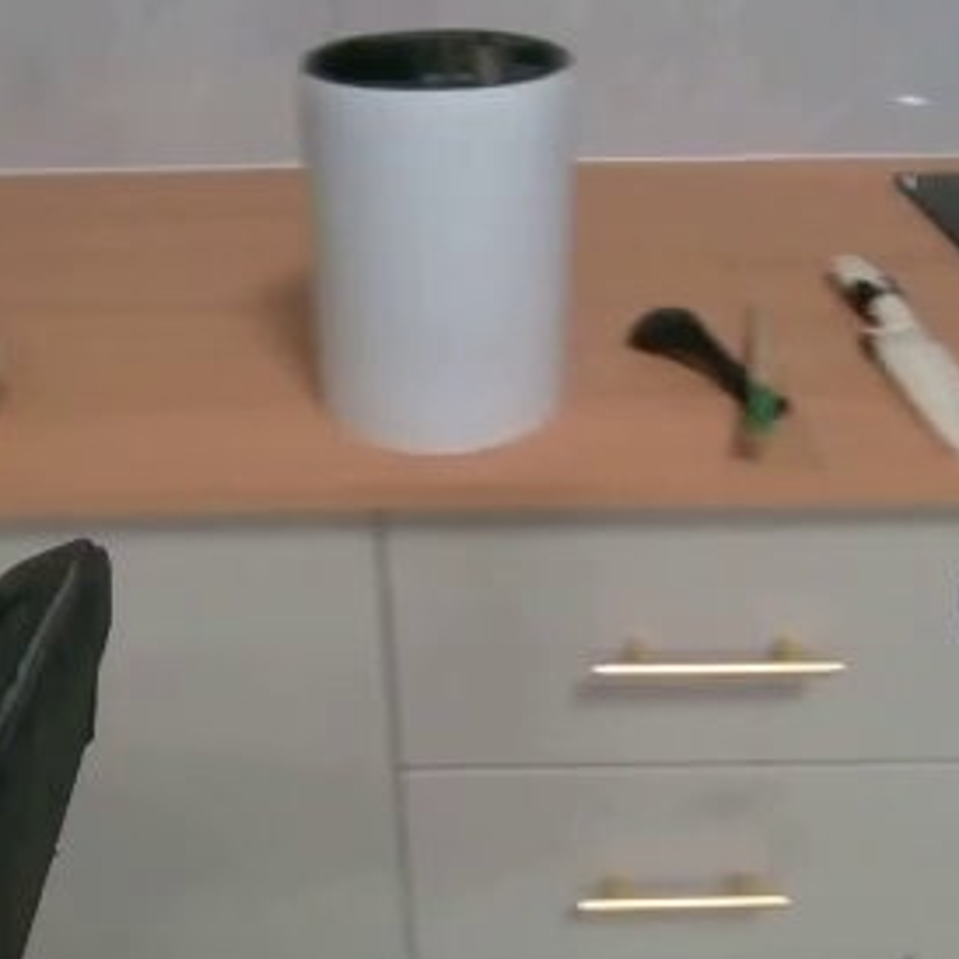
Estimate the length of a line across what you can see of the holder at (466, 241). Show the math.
Real span: about 13.3 cm
Edge pixels: (316, 241), (572, 241)
Span in pixels = 572 - 316 = 256 px
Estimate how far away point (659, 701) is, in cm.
70.7
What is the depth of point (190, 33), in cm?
99.1
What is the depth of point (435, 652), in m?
0.68
